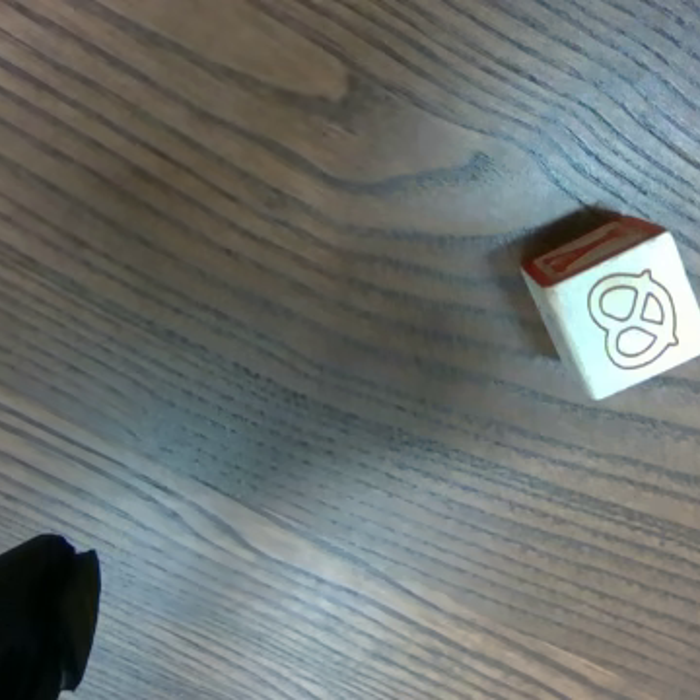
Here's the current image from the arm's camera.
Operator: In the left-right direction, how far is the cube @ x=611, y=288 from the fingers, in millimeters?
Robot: right 50 mm
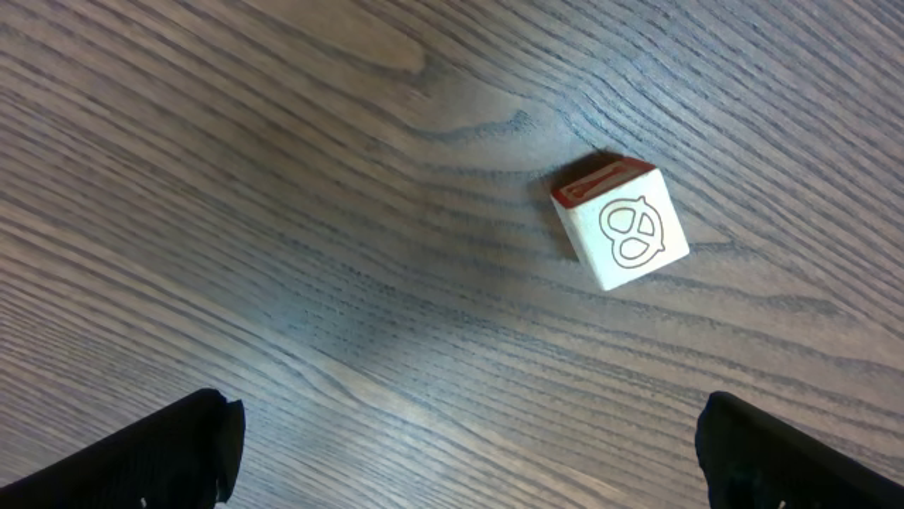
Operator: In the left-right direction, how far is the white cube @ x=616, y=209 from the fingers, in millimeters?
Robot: right 50 mm
